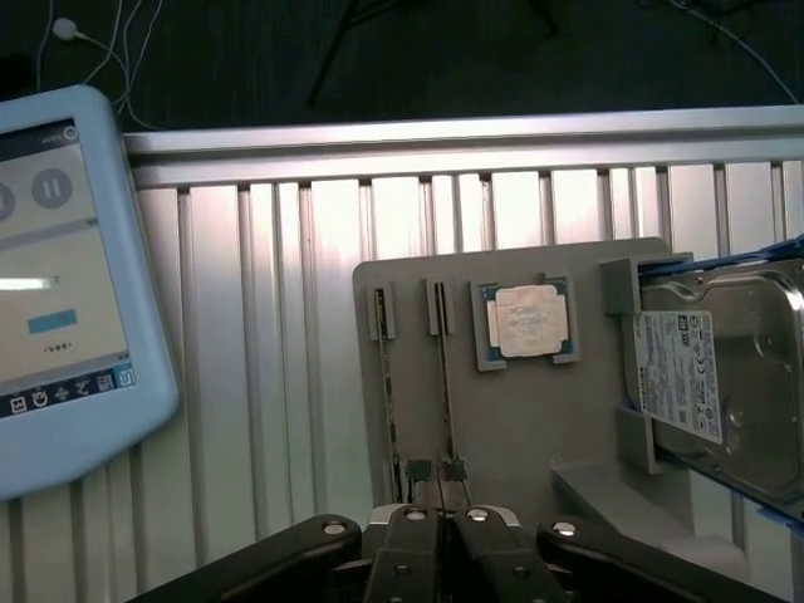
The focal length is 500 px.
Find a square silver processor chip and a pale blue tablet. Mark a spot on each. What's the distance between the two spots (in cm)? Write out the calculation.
Square silver processor chip: at (525, 322), depth ≈ 30.5 cm
Pale blue tablet: at (63, 275), depth ≈ 29.1 cm
Offset across the image ≈ 27.8 cm
Depth offset = 30.5 − 29.1 = 1.4 cm
Total distance = √(offset across the image² + depth offset²) = √(27.8² + 1.4²) = 27.8 cm
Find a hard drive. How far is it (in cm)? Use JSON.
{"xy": [704, 376], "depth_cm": 23.2}
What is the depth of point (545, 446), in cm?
31.8
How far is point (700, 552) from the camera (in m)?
0.19
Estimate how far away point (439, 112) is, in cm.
114.5
